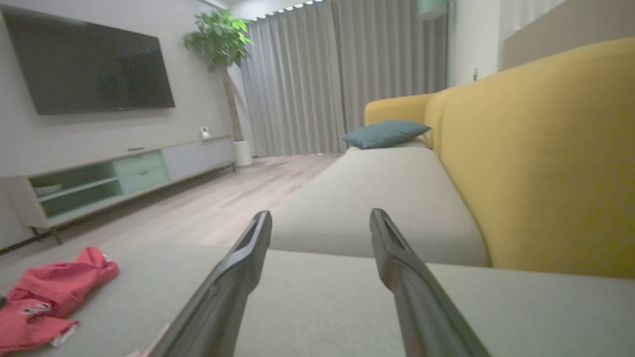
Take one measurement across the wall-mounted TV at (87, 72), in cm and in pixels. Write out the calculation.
Actual size ≈ 76.2 cm
Opposite edges: (85, 21), (90, 112)
Size in the image = √((90 - 85)² + (112 - 21)²) = 91 px
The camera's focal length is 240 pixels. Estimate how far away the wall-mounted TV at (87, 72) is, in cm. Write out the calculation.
Distance = focal length × actual size / size in the image = 240 × 76.2 / 91 = 201.0 cm
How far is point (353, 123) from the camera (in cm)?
371.7
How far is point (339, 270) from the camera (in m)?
0.38
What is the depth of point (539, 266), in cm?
41.8
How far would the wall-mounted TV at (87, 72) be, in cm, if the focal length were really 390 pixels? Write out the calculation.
Distance = focal length × actual size / size in the image = 390 × 76.2 / 91 = 326.6 cm
